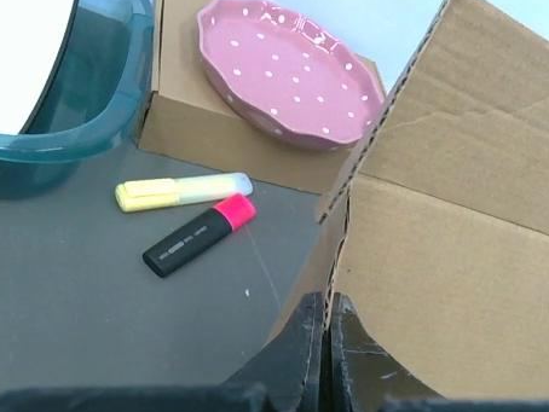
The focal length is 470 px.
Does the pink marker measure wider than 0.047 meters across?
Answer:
no
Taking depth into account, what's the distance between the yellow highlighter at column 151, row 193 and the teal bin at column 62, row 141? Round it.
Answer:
Estimated: 0.10 meters.
